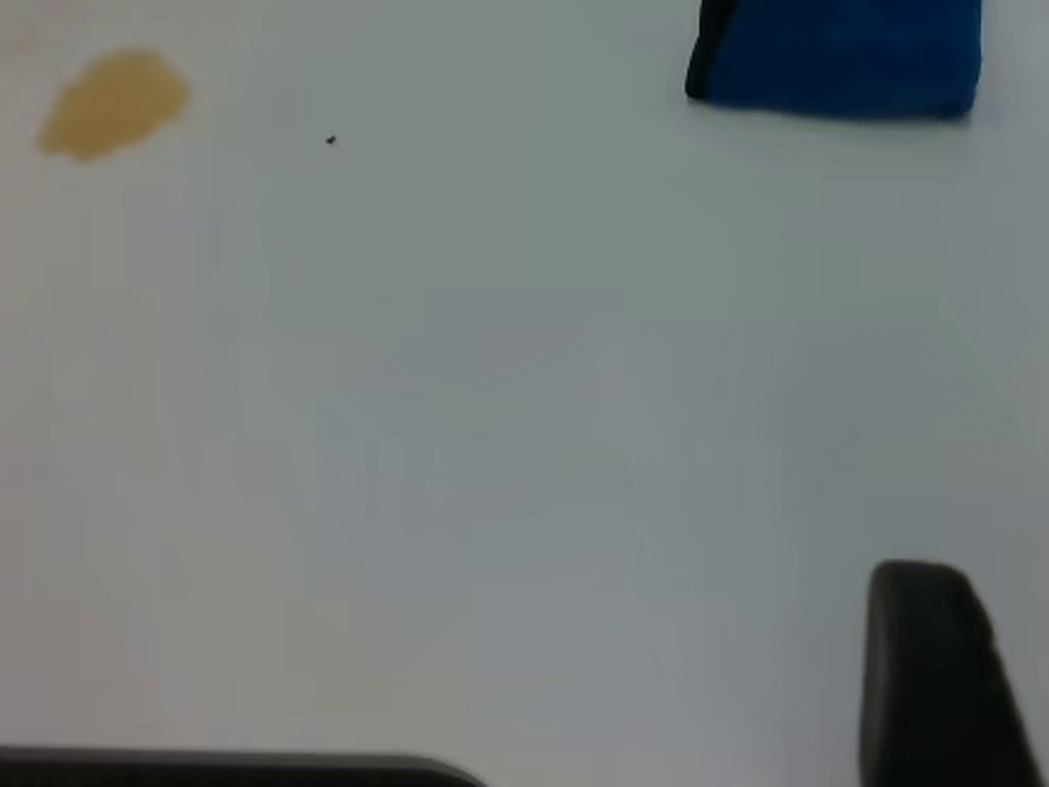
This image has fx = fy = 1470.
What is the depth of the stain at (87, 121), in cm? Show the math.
Real span ≈ 6.1 cm
Edge pixels: (44, 152), (168, 66)
Span in the image = sqrt((168 - 44)^2 + (152 - 66)^2) = 151 px
Distance = focal length * real span / span in the image = 1470 * 6.1 / 151 = 59.4 cm
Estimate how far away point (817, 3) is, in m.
0.598
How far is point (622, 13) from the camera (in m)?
0.625
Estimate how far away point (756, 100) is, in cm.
59.0
